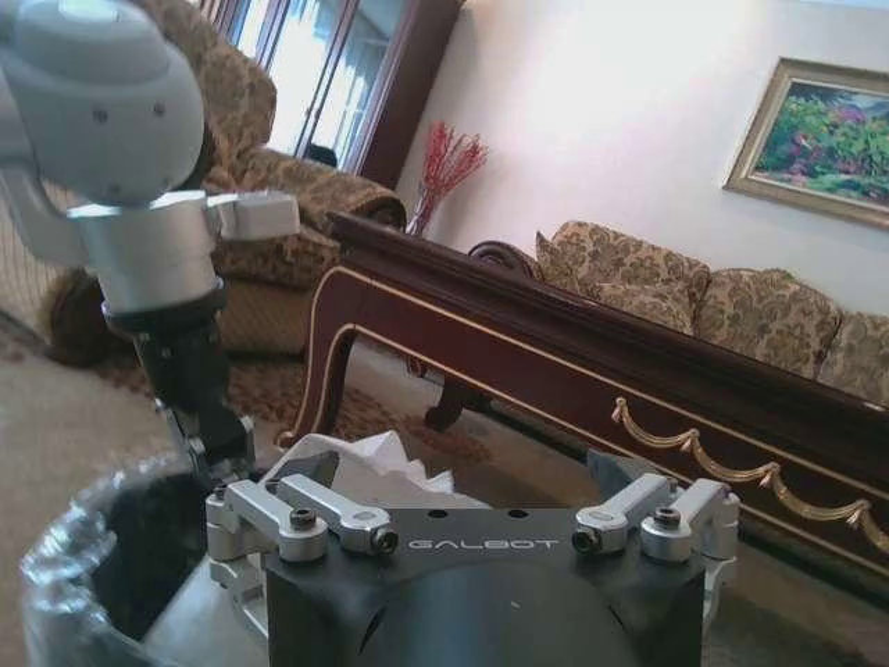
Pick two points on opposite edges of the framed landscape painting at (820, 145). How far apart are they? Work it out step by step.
Actual size: about 64.7 cm
Edges: (806, 207), (840, 66)
Size in the image = sqrt((840 - 806)^2 + (207 - 66)^2) = 145 px
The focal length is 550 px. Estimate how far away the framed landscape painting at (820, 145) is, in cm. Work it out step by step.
Distance from the camera = focal length * actual size / size in the image = 550 * 64.7 / 145 = 245.4 cm
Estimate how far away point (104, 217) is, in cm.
27.9
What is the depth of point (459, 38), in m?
3.277
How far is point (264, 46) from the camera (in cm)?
340.9
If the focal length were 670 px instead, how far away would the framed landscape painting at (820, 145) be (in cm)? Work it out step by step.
Distance from the camera = focal length * actual size / size in the image = 670 * 64.7 / 145 = 299.0 cm
